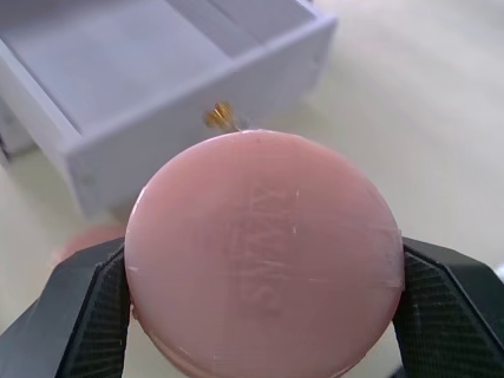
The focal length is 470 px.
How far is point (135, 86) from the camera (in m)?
0.23
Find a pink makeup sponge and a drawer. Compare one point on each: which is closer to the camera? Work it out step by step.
Pink makeup sponge: at (266, 248), depth ≈ 8.1 cm
Drawer: at (111, 51), depth ≈ 24.3 cm
Compare the depths: 8.1 < 24.3
Closer: pink makeup sponge
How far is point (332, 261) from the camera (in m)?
0.08
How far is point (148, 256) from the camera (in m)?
0.08
